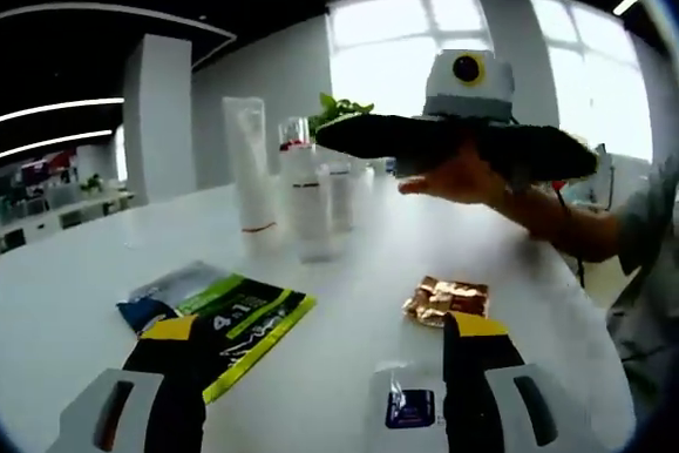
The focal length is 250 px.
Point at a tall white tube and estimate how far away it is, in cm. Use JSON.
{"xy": [245, 161], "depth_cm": 26.7}
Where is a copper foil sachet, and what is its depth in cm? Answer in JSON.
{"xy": [447, 299], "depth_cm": 15.6}
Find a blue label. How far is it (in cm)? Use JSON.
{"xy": [408, 411], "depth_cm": 7.7}
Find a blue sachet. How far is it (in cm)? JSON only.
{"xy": [157, 298], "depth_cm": 18.0}
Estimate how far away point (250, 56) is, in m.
2.799
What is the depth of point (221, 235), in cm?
37.3
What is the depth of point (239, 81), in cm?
293.4
